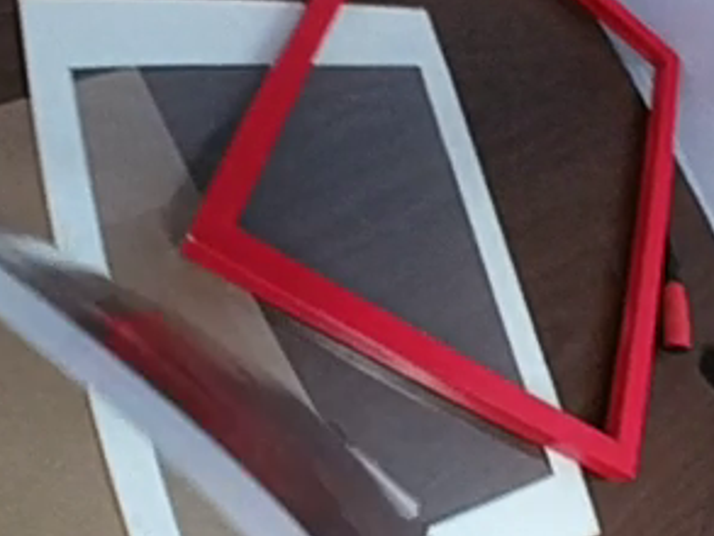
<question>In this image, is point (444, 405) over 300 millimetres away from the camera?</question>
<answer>yes</answer>
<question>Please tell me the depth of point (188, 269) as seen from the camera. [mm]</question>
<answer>The depth is 444 millimetres.</answer>
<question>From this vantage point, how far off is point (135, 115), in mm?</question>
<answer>Roughly 459 millimetres.</answer>
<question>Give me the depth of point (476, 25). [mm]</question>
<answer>The camera is 630 millimetres from point (476, 25).</answer>
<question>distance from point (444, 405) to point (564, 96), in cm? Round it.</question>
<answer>That's roughly 30 centimetres.</answer>
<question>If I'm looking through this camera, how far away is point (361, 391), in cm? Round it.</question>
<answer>Approximately 47 centimetres.</answer>
